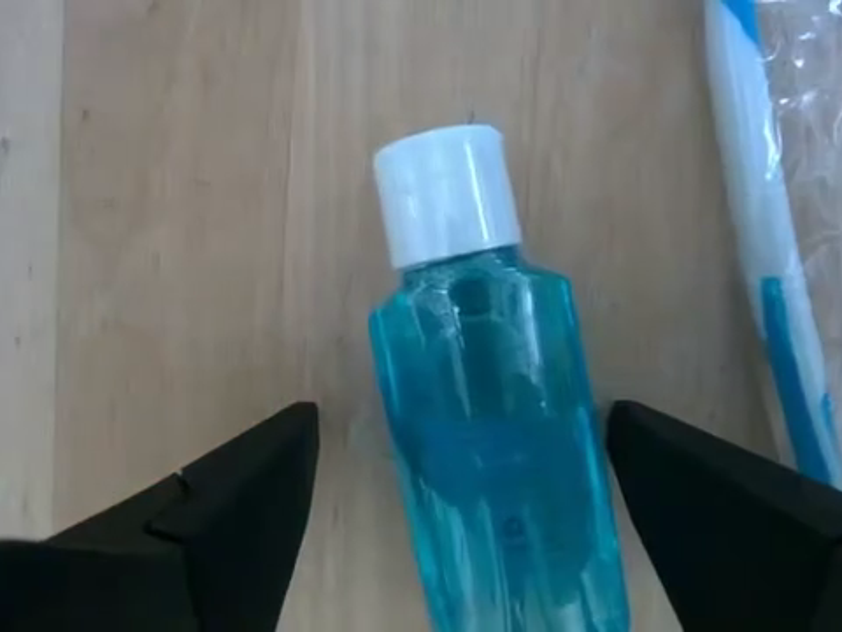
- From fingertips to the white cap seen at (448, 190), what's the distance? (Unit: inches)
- My estimate: 1.7 in.
